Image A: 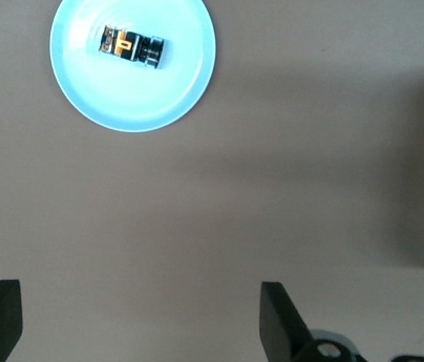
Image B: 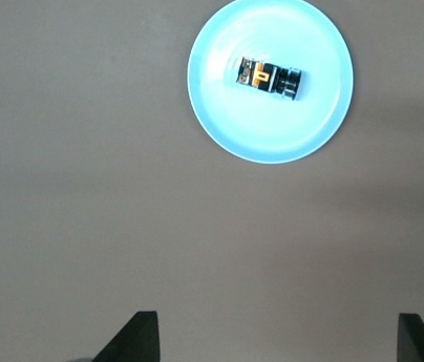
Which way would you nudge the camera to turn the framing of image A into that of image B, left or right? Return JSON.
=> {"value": "left"}
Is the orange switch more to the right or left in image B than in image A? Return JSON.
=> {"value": "right"}
